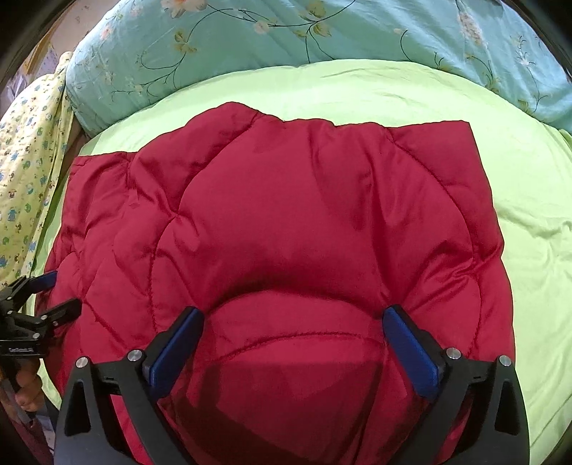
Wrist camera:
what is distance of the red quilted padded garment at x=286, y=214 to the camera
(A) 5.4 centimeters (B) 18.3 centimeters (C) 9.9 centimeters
C
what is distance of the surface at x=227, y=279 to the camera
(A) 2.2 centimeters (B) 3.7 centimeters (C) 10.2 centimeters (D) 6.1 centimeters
C
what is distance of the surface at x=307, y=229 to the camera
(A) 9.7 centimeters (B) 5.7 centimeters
A
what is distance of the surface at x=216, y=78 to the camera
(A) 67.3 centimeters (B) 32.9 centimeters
B
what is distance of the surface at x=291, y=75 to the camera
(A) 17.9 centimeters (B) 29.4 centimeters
B
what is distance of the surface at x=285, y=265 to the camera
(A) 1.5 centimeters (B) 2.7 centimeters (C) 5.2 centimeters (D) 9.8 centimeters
D
